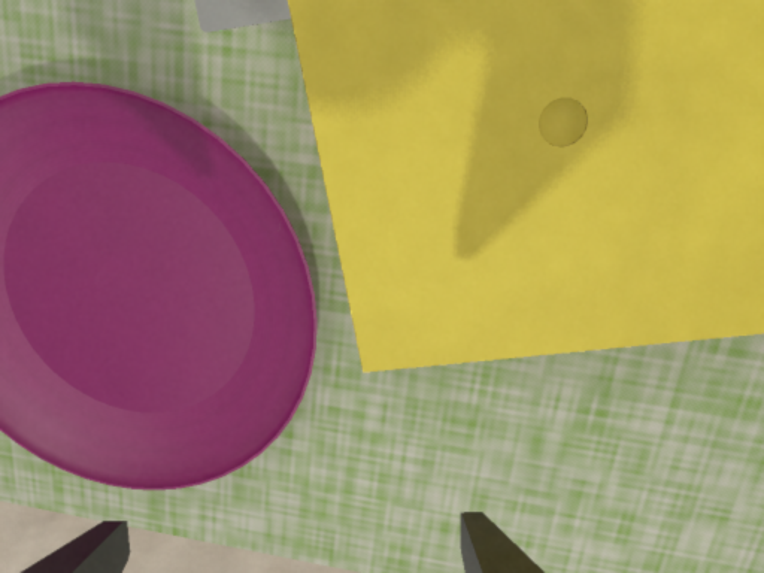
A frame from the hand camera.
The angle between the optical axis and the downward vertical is 21°.
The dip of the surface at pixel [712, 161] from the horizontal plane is 0°.
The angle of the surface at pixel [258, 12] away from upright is 90°.
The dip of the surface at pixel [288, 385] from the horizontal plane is 31°.
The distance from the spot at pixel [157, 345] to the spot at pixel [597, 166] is 0.25 m.
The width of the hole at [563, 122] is 0.02 m.
